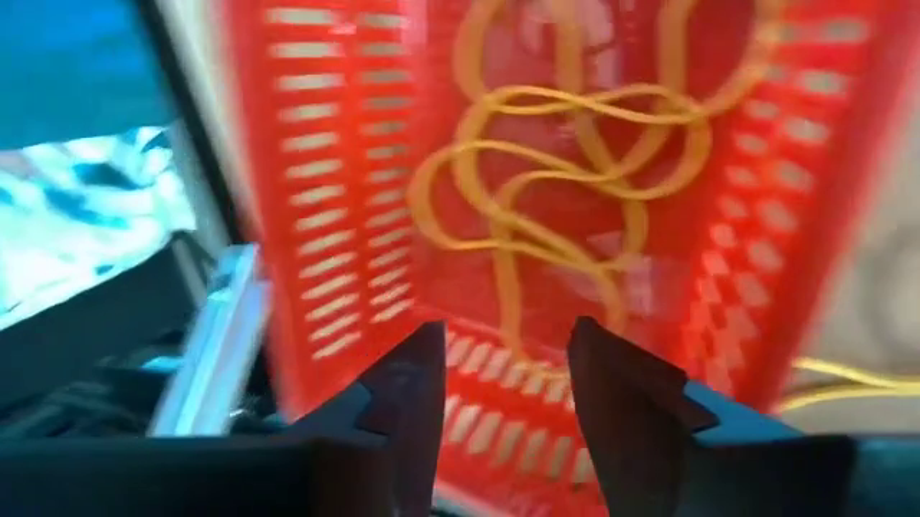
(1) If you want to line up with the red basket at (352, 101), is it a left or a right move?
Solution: left
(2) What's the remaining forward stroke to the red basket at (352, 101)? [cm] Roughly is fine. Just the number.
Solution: 4
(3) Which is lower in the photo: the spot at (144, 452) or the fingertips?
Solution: the spot at (144, 452)
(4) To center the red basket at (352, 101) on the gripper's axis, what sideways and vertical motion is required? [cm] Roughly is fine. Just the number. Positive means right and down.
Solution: [-4, -5]
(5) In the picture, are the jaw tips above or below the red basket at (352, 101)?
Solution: below
